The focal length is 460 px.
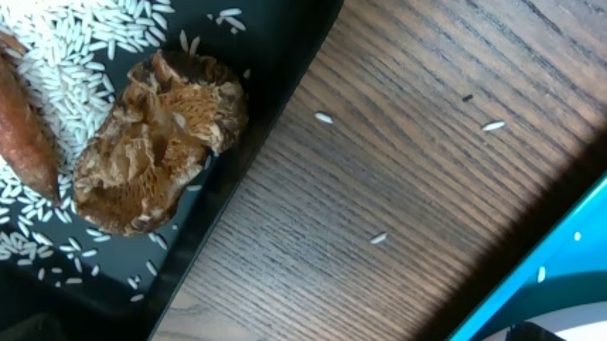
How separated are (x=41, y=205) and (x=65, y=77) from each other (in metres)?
0.054

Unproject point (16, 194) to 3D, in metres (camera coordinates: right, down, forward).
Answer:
(-0.111, 0.009, 0.172)

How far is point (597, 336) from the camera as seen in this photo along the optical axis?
0.509 feet

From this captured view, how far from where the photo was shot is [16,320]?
17.3 centimetres

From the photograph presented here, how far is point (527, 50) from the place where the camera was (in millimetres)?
145

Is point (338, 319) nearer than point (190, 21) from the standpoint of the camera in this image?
No

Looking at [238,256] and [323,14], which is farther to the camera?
[238,256]

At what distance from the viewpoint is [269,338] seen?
194 millimetres

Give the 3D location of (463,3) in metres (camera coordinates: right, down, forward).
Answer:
(0.048, -0.051, 0.142)

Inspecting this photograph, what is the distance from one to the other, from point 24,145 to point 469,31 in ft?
0.489

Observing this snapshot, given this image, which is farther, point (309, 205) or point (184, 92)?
point (309, 205)

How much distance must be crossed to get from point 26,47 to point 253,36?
77 millimetres

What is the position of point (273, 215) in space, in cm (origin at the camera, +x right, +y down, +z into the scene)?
(-1.1, 1.7, 17.2)

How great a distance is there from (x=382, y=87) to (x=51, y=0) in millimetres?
110

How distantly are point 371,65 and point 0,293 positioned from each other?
16.8 centimetres

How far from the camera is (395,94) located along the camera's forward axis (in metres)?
0.153

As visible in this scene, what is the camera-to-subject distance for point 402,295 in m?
0.181

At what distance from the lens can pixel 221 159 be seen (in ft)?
0.533

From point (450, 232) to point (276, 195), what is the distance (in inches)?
2.57

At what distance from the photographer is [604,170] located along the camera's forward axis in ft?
0.517

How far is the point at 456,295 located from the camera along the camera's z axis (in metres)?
0.180
